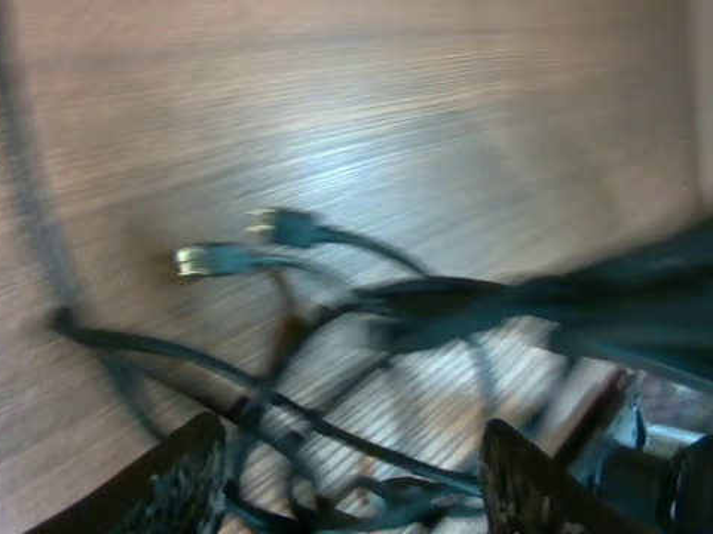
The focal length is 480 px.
**What's the distance from my viewpoint to the spot at pixel column 46, row 40 in meters? Answer in a sentence.**
It's 0.18 m away.

**What's the distance from my viewpoint to the spot at pixel column 24, row 76 in meters? Answer in a sentence.**
It's 0.18 m away.

**What's the distance from my viewpoint to the spot at pixel column 700, row 364 in meters? Answer in a sentence.**
It's 0.14 m away.

**What's the distance from my viewpoint to the spot at pixel column 167, row 386 in meters? Answer in a sentence.**
It's 0.22 m away.

**What's the distance from my viewpoint to the spot at pixel column 428, row 429 in meters? Answer in a sentence.**
It's 0.34 m away.

